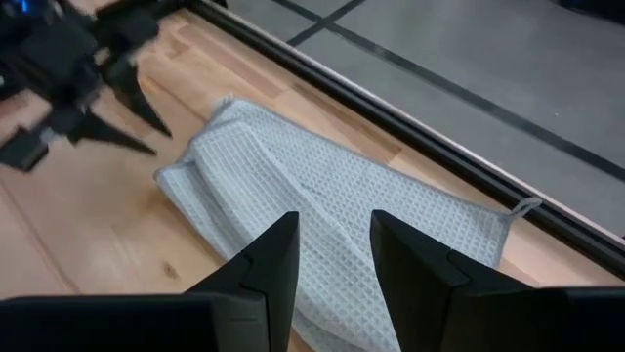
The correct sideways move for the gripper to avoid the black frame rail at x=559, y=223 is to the left.
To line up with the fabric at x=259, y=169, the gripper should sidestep left.
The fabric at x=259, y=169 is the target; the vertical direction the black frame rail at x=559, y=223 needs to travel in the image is up.
